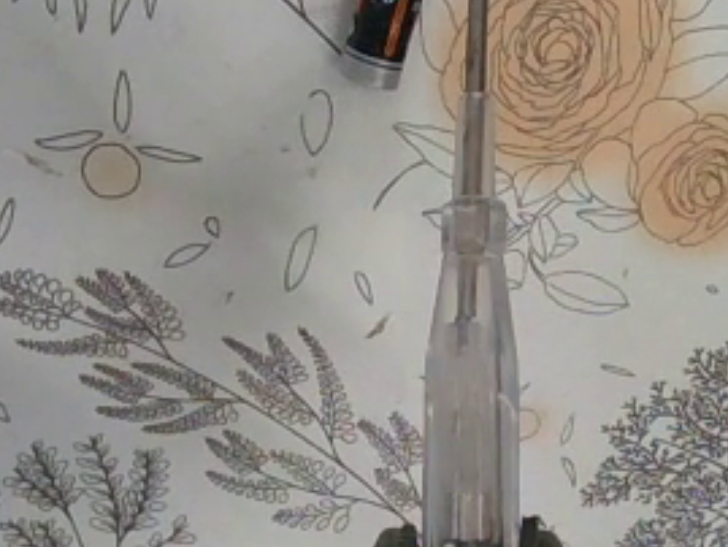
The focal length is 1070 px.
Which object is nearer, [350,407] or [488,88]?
[488,88]

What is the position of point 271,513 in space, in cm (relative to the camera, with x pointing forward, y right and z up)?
(21.6, -1.9, -4.9)

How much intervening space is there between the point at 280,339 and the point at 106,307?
0.031 m

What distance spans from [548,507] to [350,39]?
0.117 metres

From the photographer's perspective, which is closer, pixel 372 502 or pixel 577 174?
pixel 577 174

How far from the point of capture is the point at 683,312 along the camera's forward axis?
0.716 ft

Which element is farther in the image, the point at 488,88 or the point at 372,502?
the point at 372,502

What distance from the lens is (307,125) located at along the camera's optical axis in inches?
7.12

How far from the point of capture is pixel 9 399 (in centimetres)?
19.0

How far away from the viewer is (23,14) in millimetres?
164

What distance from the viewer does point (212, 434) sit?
0.204 meters

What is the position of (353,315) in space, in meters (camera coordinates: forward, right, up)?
(0.199, -0.002, -0.008)

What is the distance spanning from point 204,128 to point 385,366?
0.058 m

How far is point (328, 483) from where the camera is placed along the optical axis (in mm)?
216

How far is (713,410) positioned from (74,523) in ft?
0.453

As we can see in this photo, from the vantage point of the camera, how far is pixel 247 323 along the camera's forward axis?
0.195 m

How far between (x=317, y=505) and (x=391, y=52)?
9.5 centimetres

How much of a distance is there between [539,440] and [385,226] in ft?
0.209

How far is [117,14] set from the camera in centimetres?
16.6

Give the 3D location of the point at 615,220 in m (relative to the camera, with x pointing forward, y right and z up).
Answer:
(0.203, 0.048, 0.010)

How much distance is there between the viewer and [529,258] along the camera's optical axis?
0.666ft
